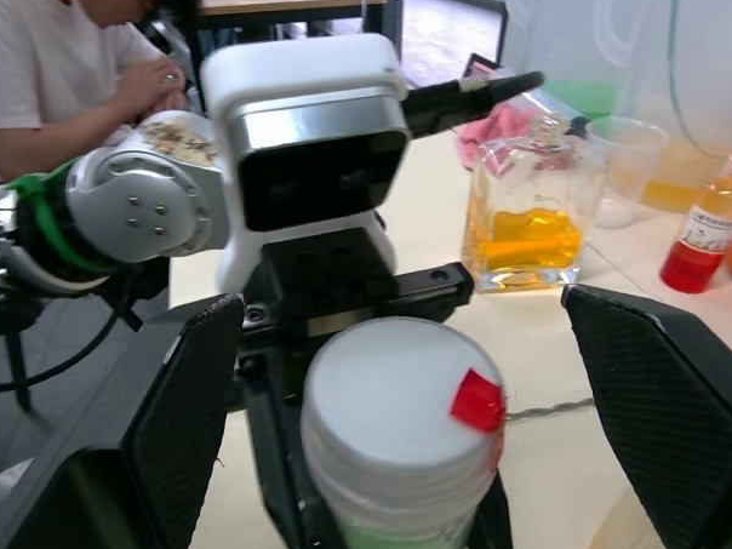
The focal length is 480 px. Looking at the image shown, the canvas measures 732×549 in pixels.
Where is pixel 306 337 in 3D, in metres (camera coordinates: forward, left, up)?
(0.133, 0.017, -0.018)

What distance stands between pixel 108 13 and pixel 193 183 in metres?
0.82

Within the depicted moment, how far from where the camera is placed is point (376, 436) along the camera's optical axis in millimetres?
89

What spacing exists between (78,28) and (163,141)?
84.0 cm

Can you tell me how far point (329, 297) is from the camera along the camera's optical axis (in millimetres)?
133

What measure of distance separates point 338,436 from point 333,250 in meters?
0.06

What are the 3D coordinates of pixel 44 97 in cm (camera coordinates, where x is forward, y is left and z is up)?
(82.3, 57.0, 31.3)

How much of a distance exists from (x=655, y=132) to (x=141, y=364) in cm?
52.5

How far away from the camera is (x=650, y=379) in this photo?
0.07m

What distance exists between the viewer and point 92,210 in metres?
0.21

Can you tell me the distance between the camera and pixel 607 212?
495 millimetres

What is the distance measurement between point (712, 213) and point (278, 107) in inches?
15.97

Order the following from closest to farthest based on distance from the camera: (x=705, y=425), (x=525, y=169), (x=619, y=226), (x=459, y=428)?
1. (x=705, y=425)
2. (x=459, y=428)
3. (x=525, y=169)
4. (x=619, y=226)

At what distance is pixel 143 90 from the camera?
876 mm

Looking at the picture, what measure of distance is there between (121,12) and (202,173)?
0.82 m

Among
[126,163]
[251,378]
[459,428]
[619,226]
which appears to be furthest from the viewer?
[619,226]

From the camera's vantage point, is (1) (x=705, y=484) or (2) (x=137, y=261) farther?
(2) (x=137, y=261)

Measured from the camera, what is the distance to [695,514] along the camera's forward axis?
65 millimetres

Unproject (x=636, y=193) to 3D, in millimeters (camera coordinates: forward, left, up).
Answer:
(483, -274, 82)

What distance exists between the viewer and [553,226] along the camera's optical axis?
1.260 ft

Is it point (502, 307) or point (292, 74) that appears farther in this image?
point (502, 307)

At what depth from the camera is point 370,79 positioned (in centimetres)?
10.9

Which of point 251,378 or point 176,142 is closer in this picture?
point 251,378
